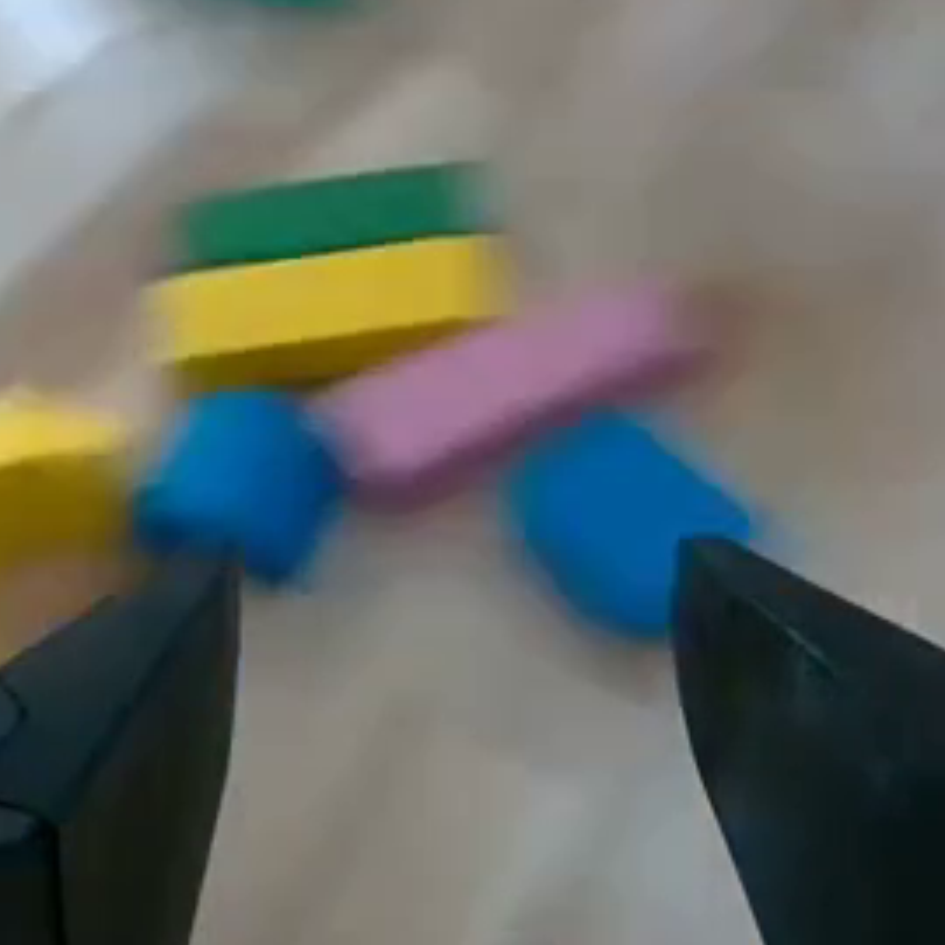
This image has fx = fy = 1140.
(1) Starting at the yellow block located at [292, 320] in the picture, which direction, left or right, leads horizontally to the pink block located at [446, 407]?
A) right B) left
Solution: A
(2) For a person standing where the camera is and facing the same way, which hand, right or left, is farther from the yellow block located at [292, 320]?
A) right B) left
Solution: A
